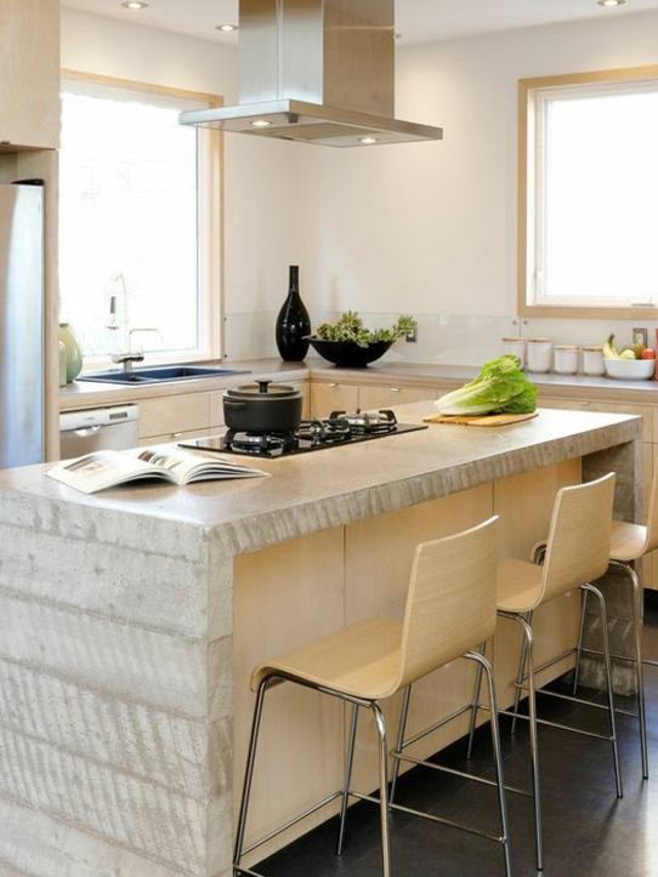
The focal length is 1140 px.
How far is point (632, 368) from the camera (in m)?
5.230
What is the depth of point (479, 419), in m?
3.633
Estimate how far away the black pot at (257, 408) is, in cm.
306.6
